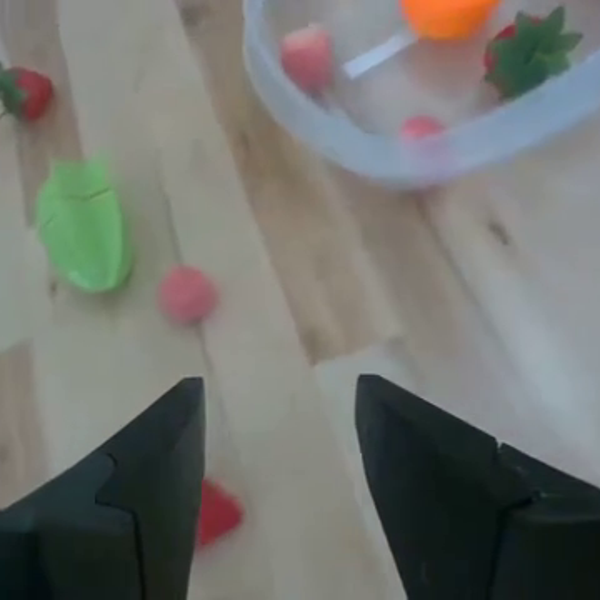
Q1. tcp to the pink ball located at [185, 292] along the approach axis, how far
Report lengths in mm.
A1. ~150 mm

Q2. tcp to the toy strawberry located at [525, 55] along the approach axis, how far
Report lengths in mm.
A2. ~172 mm

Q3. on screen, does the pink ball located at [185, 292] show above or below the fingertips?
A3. above

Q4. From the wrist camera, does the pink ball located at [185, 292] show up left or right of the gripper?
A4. left

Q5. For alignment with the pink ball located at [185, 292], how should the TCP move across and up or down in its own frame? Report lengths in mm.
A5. left by 32 mm, down by 31 mm

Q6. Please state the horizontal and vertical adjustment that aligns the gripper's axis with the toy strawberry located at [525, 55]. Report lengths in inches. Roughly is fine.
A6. right by 5 in, up by 3 in

